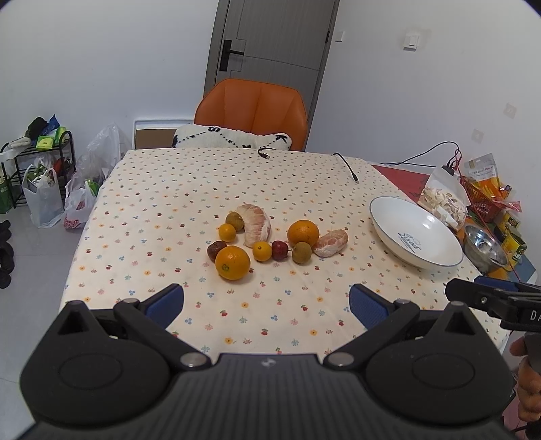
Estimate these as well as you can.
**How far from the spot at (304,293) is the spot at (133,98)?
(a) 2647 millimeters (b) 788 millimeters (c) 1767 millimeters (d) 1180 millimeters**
c

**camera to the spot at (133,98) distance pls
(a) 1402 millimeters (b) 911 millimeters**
a

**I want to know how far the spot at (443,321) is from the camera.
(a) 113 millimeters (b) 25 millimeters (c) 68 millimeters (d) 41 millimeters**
c

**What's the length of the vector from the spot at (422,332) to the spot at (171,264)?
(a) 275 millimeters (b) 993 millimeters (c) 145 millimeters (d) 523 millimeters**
a

